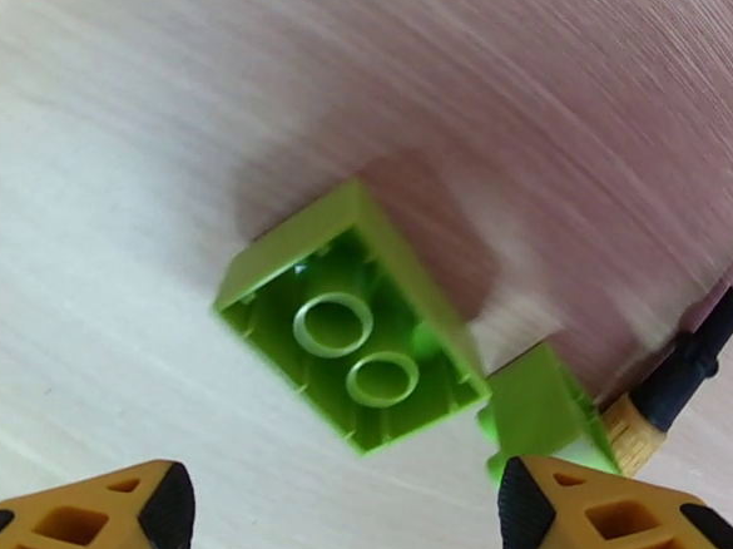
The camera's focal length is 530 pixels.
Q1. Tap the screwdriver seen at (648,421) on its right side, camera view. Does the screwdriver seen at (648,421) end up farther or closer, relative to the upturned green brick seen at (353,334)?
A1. closer

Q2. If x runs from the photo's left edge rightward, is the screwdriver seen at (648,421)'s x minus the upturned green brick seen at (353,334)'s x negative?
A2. no

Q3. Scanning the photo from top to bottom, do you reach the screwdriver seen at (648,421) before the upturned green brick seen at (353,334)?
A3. no

